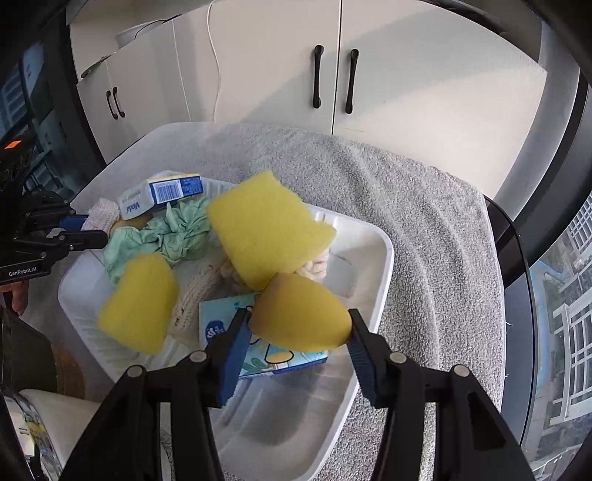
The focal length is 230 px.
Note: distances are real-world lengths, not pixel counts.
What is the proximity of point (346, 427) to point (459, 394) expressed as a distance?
9.6 centimetres

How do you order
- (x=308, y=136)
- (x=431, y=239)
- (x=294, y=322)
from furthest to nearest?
(x=308, y=136), (x=431, y=239), (x=294, y=322)

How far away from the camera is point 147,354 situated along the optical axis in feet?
0.42

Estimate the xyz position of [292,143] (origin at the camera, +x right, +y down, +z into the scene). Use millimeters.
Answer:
(-6, -171, 310)

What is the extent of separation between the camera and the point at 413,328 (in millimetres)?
148

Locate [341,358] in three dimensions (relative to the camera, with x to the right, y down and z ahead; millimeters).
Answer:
(28, 63, 129)

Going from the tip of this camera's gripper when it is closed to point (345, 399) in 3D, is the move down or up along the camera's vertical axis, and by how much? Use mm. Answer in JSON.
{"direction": "down", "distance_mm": 40}

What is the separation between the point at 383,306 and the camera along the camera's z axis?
13.6cm

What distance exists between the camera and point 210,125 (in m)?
0.37

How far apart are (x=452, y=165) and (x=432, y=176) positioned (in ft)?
0.47

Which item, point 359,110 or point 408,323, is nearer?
point 408,323

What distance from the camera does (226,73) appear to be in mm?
351

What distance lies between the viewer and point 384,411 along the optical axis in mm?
120

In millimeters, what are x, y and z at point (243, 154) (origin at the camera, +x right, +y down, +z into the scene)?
(-76, -147, 294)

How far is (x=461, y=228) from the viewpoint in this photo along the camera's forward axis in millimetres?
217

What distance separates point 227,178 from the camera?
259 mm

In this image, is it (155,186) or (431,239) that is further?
(431,239)

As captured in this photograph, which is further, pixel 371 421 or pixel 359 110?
pixel 359 110

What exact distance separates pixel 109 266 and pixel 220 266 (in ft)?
0.35

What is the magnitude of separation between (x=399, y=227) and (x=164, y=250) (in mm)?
214

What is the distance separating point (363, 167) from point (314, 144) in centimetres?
9.1

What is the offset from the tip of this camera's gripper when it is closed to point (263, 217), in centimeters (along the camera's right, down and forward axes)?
(-2.2, -6.1, 0.9)

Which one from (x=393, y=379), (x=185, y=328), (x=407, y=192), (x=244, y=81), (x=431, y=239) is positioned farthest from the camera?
(x=244, y=81)

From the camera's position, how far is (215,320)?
0.428 feet

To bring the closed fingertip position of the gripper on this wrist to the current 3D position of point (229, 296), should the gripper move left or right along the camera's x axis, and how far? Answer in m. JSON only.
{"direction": "left", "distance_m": 0.049}

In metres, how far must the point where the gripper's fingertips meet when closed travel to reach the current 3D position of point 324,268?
0.05

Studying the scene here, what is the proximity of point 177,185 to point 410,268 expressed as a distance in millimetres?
216
